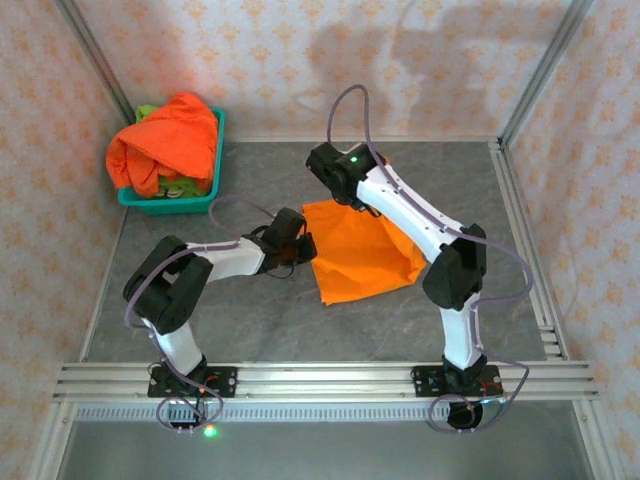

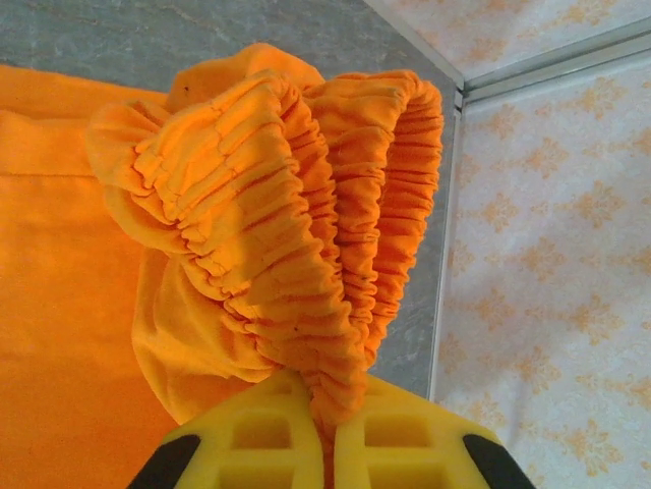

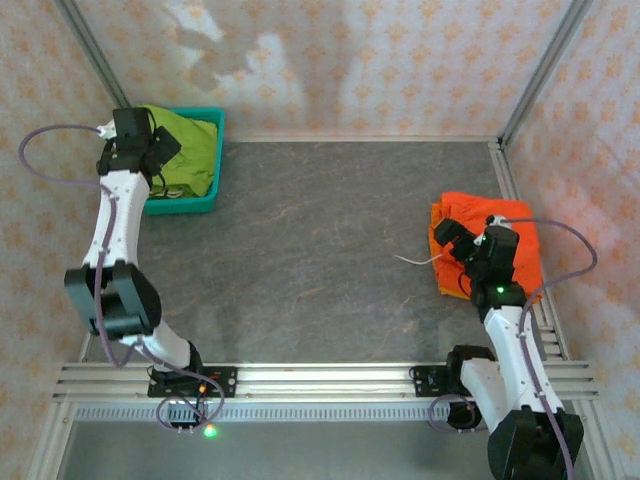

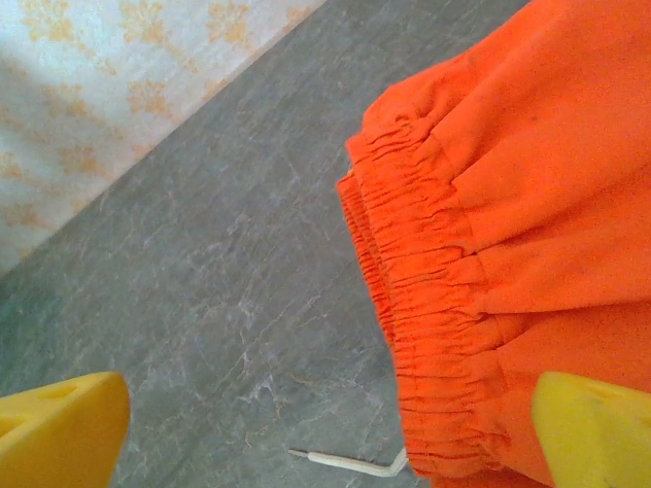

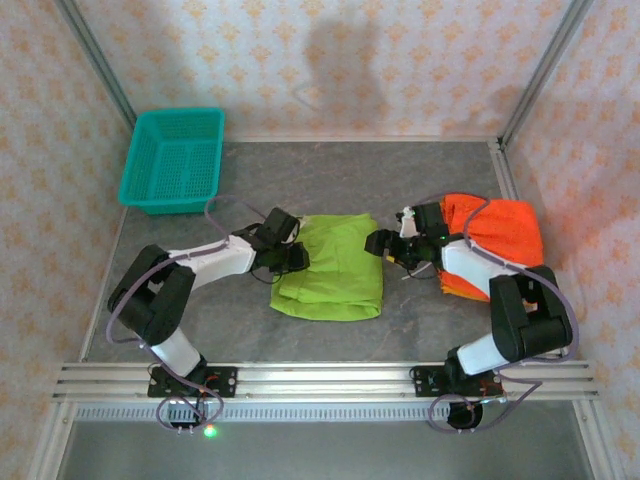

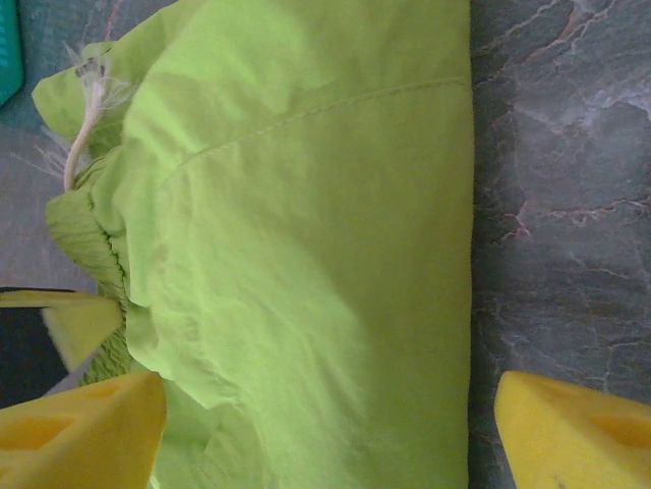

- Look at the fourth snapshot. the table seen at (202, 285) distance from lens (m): 0.373
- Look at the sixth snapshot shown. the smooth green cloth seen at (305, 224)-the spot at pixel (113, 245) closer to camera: smooth green cloth seen at (305, 224)
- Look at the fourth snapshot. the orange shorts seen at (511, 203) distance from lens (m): 0.162
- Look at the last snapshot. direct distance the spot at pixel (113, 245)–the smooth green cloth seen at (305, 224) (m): 0.144
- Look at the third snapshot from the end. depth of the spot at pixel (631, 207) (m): 0.142
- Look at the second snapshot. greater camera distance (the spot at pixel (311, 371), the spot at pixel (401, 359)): spot at pixel (401, 359)
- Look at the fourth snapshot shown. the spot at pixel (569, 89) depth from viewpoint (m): 0.170
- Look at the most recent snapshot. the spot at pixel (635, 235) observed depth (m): 0.098
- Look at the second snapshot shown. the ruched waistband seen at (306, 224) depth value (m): 0.070
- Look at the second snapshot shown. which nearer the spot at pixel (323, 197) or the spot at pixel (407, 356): spot at pixel (323, 197)
